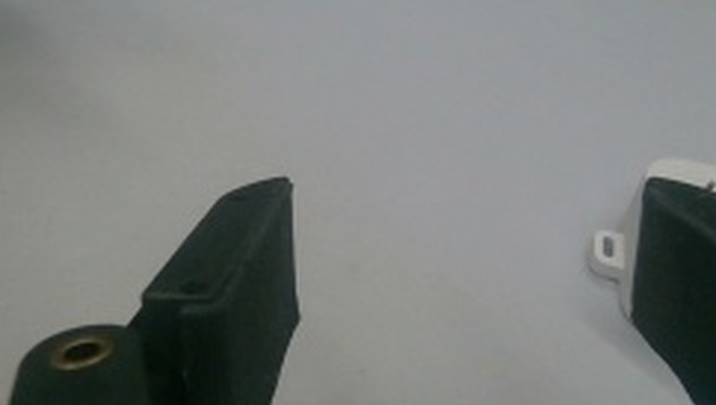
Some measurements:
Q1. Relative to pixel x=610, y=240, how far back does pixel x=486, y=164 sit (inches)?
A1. 1.7 inches behind.

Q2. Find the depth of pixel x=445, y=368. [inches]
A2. Roughly 7.9 inches.

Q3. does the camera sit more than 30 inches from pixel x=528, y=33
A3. nope

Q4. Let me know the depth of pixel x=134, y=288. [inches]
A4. Roughly 8.6 inches.

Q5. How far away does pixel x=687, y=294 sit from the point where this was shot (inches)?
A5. The depth is 3.3 inches.

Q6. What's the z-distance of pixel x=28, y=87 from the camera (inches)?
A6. 11.9 inches or so.

